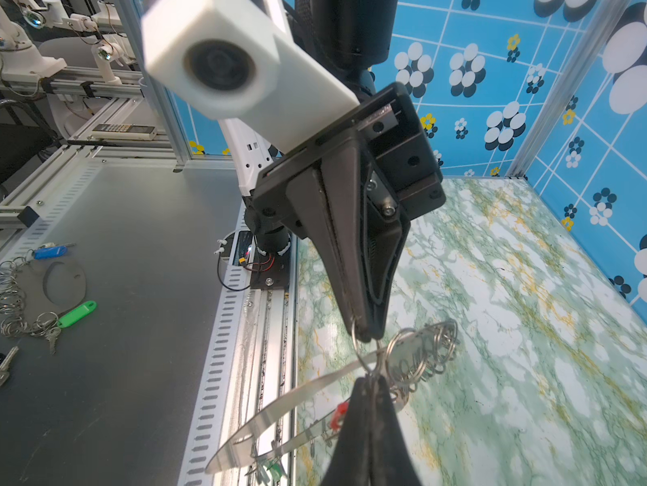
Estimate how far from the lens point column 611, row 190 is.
Its depth is about 55.2 centimetres.

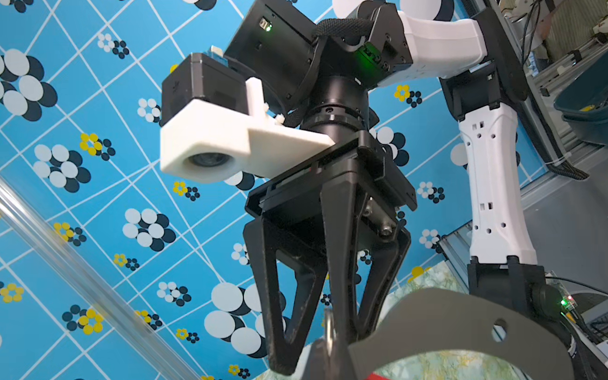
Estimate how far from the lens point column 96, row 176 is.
Its depth is about 70.8 centimetres.

